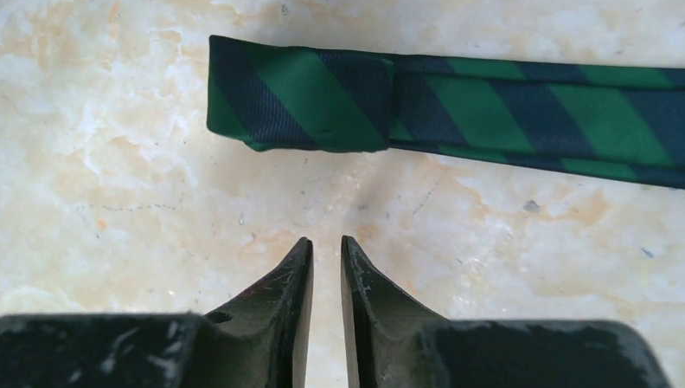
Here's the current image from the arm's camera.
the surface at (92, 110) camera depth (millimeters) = 224
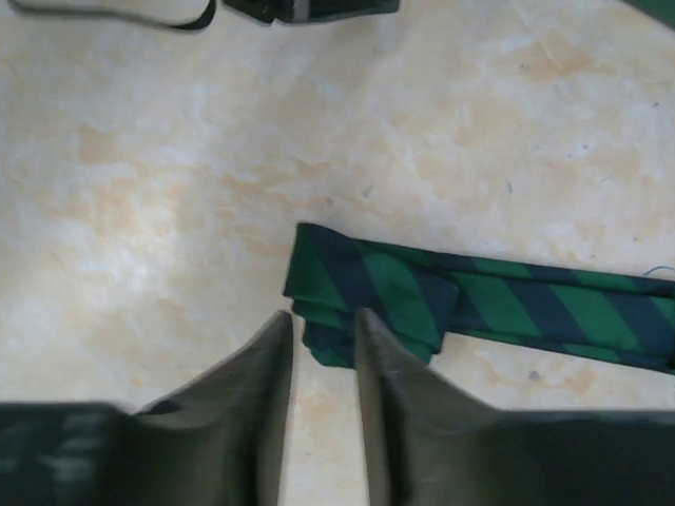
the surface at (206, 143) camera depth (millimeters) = 309
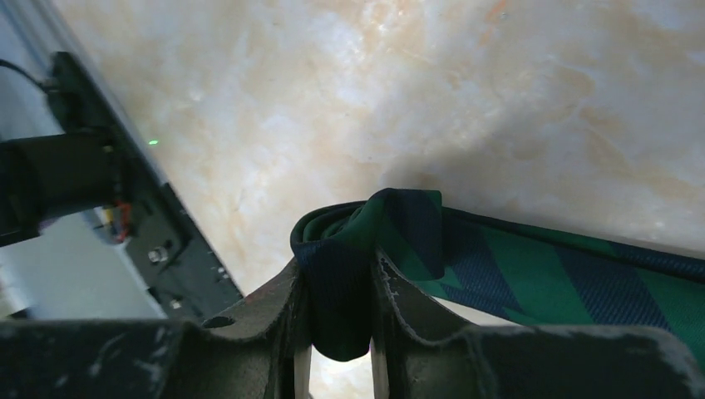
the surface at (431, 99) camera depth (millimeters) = 160
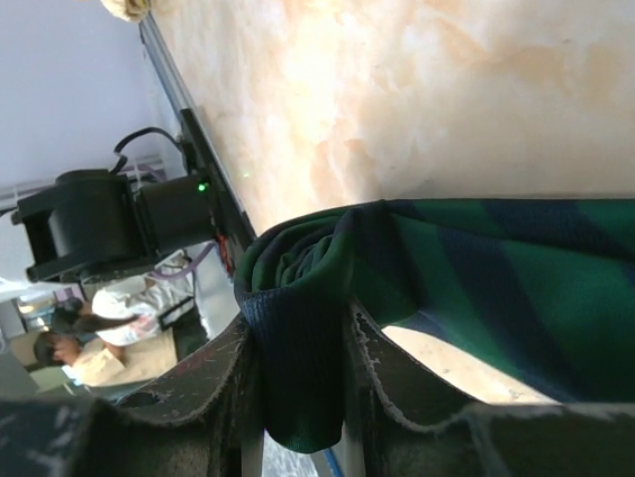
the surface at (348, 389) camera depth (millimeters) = 109
